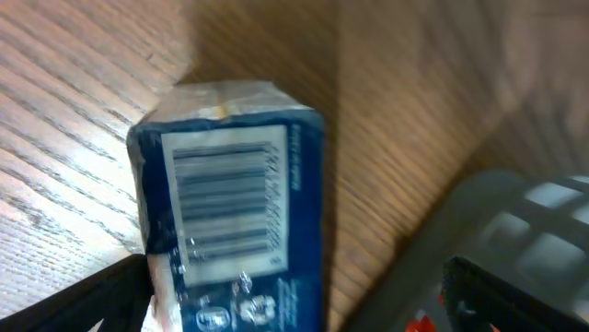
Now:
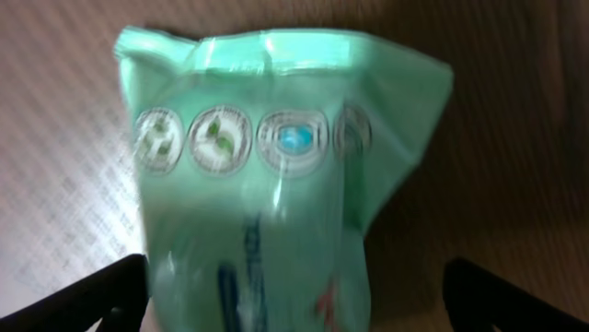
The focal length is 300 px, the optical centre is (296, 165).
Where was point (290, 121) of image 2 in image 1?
out of view
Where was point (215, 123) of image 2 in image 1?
out of view
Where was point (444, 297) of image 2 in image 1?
on the gripper
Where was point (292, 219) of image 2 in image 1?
out of view
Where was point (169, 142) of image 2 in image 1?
out of view
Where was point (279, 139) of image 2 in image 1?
out of view
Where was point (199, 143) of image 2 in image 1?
out of view
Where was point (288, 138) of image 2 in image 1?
out of view
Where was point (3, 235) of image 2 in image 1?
out of view
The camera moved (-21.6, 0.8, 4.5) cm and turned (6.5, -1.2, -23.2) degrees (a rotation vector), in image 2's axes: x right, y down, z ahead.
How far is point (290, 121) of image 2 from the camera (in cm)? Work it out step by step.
In image 1: out of view, so can't triangulate
Estimated depth ≈ 6.0 cm
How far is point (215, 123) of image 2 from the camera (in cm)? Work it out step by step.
In image 1: out of view, so can't triangulate
Estimated depth ≈ 6.3 cm
